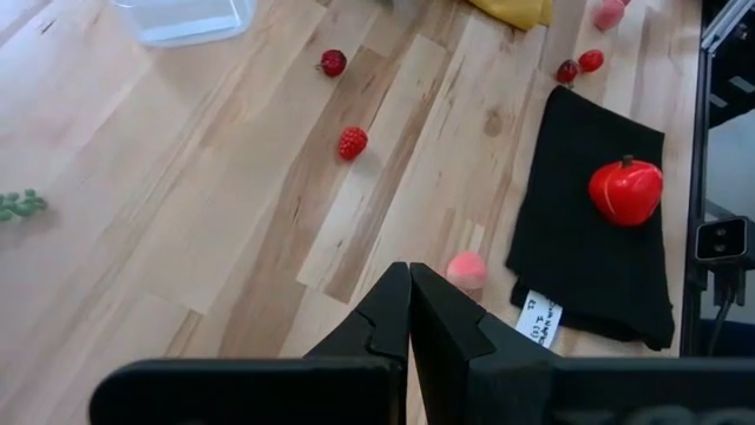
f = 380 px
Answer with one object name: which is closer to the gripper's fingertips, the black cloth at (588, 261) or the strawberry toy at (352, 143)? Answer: The strawberry toy.
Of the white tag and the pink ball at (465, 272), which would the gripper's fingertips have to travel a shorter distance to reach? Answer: The pink ball.
